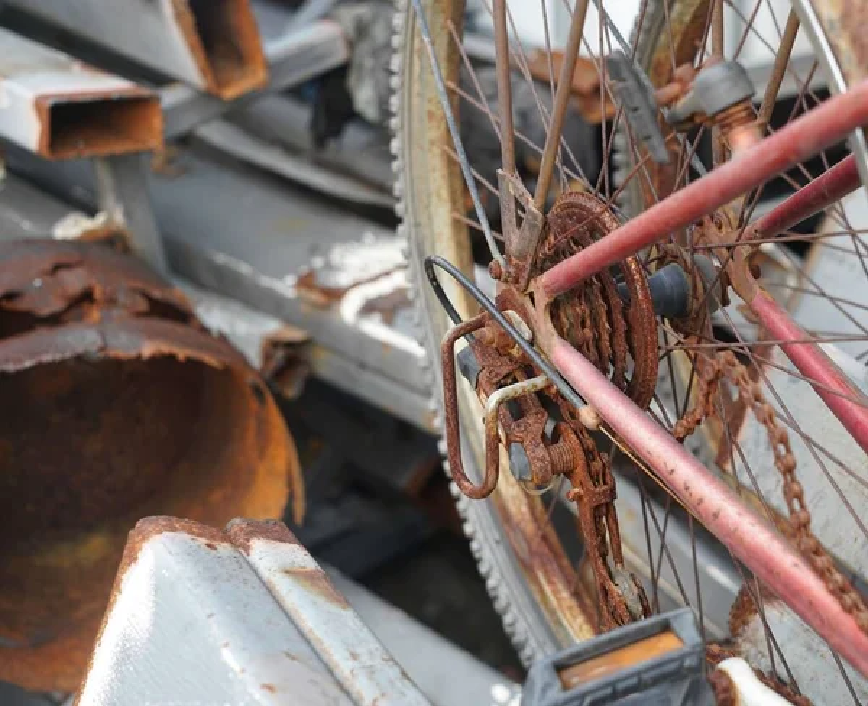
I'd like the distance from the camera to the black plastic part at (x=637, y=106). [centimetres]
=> 89.7 cm.
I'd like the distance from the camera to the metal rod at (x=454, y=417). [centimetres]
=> 97.8 cm.
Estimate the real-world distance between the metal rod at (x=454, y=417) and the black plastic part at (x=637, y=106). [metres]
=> 0.218 m.
